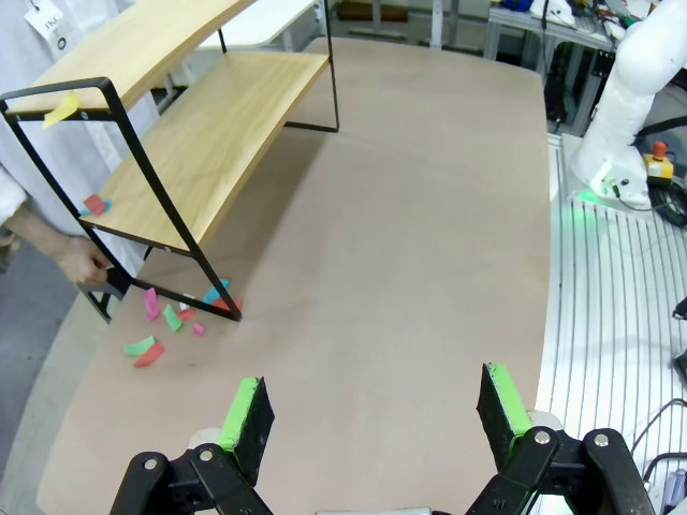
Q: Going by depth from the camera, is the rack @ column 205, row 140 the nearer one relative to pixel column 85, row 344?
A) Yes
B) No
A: A) Yes
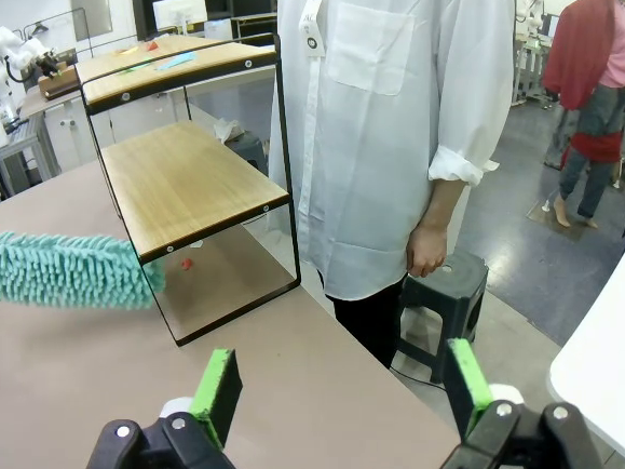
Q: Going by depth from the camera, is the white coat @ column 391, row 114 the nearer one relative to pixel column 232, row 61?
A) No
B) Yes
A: A) No
